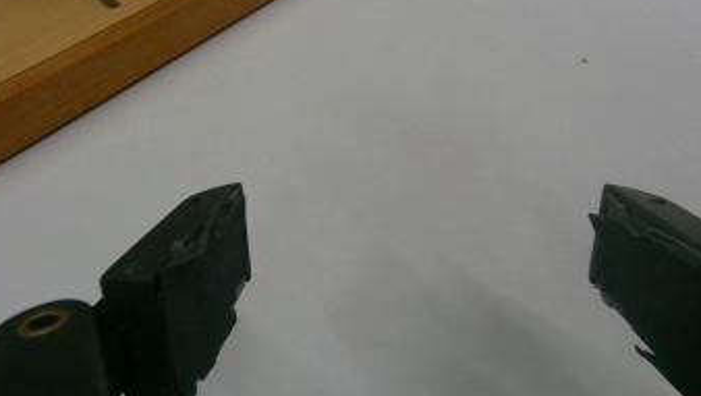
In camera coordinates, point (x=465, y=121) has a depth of 167 mm.
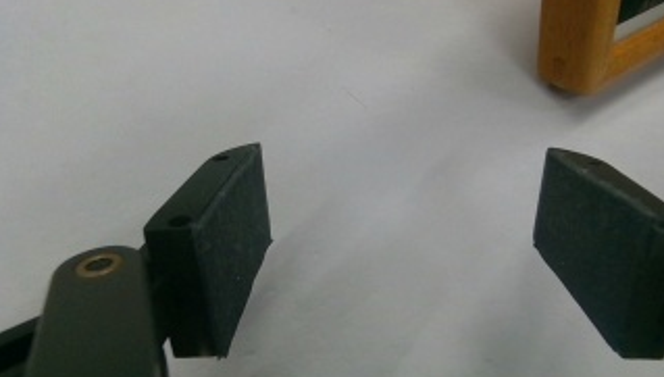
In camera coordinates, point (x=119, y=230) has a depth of 125 mm.
